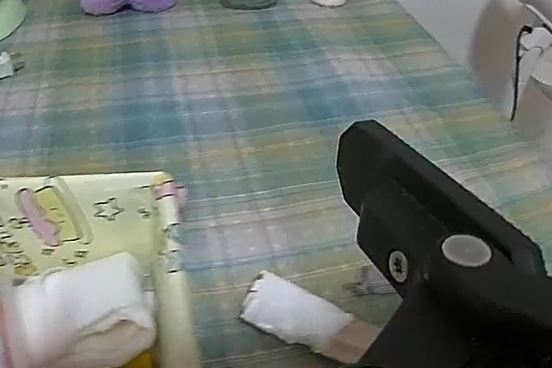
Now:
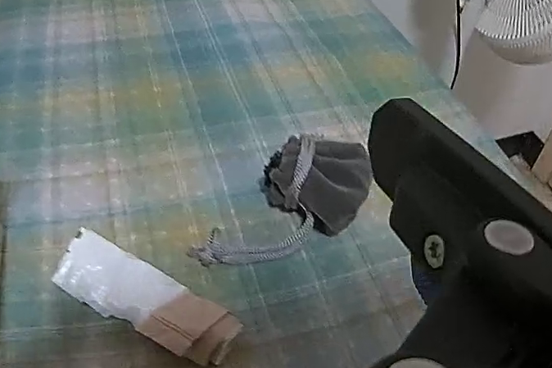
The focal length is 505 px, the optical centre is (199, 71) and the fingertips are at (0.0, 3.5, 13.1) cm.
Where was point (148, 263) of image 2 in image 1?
[321, 297]
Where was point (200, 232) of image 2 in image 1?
[351, 269]
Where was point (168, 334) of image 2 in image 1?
[346, 353]
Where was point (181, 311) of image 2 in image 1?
[353, 334]
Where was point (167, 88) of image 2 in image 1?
[300, 143]
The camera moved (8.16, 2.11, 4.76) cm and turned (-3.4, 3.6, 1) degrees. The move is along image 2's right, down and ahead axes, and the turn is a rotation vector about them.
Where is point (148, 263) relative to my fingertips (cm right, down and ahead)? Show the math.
Same point in image 1: (321, 297)
Lens distortion: too large to triangulate
Depth by eye ≈ 23.6 cm
Right of the camera ≈ -2.5 cm
Down from the camera ≈ 9.5 cm
Offset = (right, down, depth) − fingertips = (-2.5, 9.5, 23.6) − (0.0, 3.5, 13.1) = (-2.5, 6.0, 10.5) cm
Is that point where the fingertips would close? no
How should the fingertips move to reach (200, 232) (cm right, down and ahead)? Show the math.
Same point in image 1: (351, 269)
Lens distortion: too large to triangulate
Depth by eye ≈ 26.9 cm
Right of the camera ≈ 0.0 cm
Down from the camera ≈ 8.9 cm
Offset = (right, down, depth) − fingertips = (0.0, 8.9, 26.9) − (0.0, 3.5, 13.1) = (0.0, 5.4, 13.8) cm
Is that point where the fingertips would close? no
